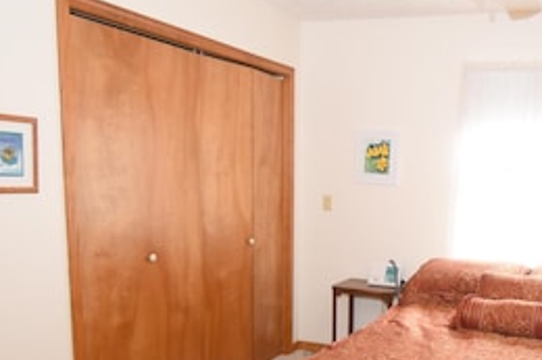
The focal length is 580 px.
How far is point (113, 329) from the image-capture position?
302 centimetres

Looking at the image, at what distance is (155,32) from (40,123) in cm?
81

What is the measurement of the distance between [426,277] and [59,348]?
1.98 m

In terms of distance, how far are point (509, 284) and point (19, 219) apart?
238cm

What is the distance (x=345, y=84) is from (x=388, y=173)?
716mm

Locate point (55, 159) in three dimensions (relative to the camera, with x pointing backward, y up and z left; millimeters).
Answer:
(-2761, 63, 870)

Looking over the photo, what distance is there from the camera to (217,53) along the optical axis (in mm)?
3621

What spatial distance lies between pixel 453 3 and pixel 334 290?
6.61 feet

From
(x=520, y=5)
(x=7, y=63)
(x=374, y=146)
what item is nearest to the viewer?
(x=7, y=63)

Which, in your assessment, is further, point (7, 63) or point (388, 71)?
point (388, 71)

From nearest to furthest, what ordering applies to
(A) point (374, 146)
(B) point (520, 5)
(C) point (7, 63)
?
(C) point (7, 63) < (B) point (520, 5) < (A) point (374, 146)

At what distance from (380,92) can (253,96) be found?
0.89 metres

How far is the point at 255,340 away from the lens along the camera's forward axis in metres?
4.03

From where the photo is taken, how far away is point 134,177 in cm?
315

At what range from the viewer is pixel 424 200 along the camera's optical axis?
3.98 meters

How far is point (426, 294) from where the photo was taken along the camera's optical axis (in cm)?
338

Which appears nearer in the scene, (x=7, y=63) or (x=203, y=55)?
(x=7, y=63)

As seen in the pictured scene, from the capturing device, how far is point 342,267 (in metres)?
4.31

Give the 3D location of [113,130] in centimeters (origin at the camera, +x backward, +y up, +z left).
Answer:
(-304, 21, 70)

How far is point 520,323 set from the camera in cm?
265

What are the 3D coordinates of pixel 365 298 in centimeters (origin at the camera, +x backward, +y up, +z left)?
(-419, -88, -71)

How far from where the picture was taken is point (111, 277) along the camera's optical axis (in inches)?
119

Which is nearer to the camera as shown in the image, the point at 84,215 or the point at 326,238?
the point at 84,215
